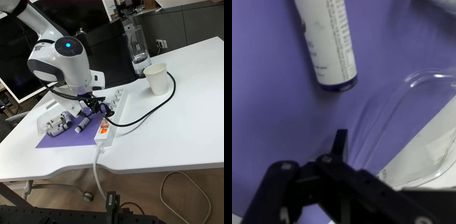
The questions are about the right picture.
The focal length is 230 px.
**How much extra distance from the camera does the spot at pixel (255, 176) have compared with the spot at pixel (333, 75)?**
0.9 inches

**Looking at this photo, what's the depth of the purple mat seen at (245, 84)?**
5.1 inches

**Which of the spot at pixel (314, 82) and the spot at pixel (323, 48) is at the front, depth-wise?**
The spot at pixel (323, 48)

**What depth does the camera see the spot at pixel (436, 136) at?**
10.4 inches

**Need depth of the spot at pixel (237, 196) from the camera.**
6.0 inches

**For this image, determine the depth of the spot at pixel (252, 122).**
5.5 inches

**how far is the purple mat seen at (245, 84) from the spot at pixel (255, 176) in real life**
2.4 inches

